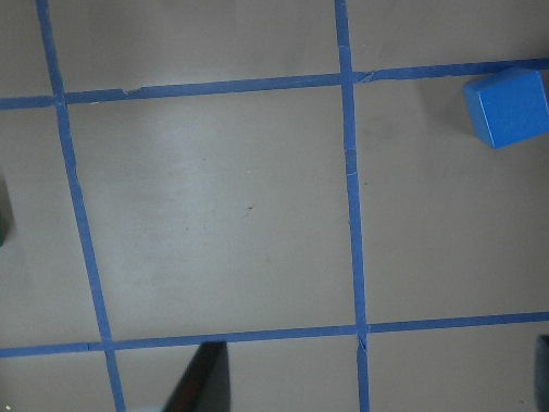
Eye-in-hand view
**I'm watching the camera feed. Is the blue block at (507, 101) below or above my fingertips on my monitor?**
Above.

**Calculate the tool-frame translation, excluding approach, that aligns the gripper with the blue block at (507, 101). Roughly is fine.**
Right by 11 centimeters, up by 9 centimeters.

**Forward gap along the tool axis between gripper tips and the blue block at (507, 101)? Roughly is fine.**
23 centimeters.

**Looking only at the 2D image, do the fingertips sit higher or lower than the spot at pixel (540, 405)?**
Higher.

